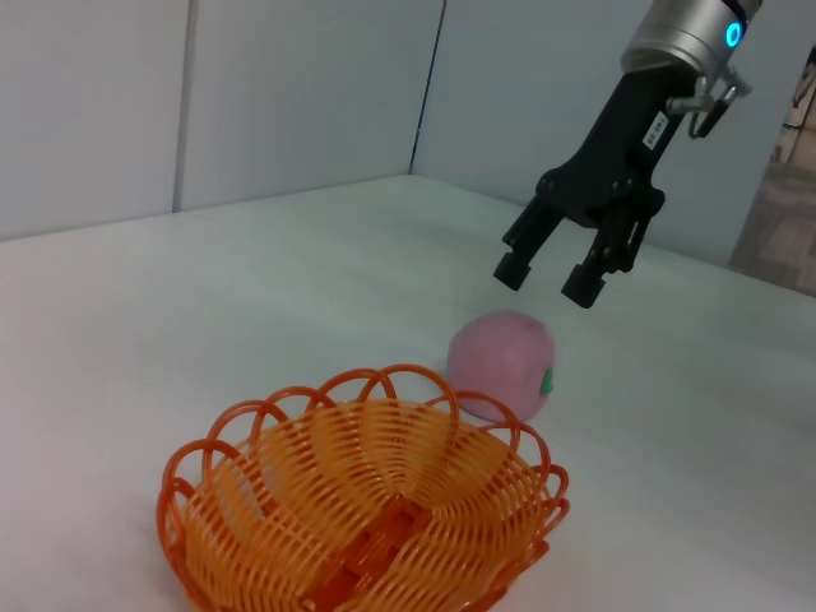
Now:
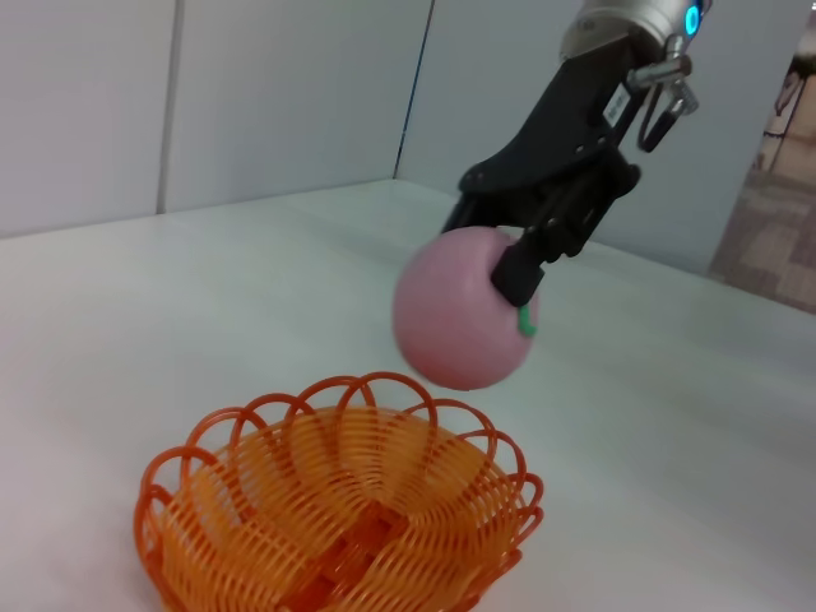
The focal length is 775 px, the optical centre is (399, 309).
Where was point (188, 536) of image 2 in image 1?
[211, 529]
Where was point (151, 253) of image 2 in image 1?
[169, 250]
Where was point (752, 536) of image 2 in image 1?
[781, 528]
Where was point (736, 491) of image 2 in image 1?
[763, 483]
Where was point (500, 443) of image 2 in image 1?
[523, 434]
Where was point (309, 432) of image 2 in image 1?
[330, 425]
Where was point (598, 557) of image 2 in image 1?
[624, 550]
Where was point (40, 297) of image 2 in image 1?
[60, 295]
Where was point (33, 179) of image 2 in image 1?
[52, 177]
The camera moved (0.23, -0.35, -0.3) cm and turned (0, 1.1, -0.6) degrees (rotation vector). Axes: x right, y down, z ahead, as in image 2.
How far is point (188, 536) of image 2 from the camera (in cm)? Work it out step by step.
Match in image 1: (211, 529)
Lens distortion: small
Corrected for the turn = (211, 529) rotated by (0, -1.1, 0.6) degrees = (193, 528)
Parallax in y = 528 − 536 = -8 px, too small to triangulate
Depth by eye ≈ 26.0 cm
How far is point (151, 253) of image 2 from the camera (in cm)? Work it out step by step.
Match in image 1: (169, 250)
Lens distortion: small
Corrected for the turn = (169, 250) rotated by (0, -1.1, 0.6) degrees = (153, 247)
Parallax in y = 247 − 253 = -6 px, too small to triangulate
Depth by eye ≈ 54.7 cm
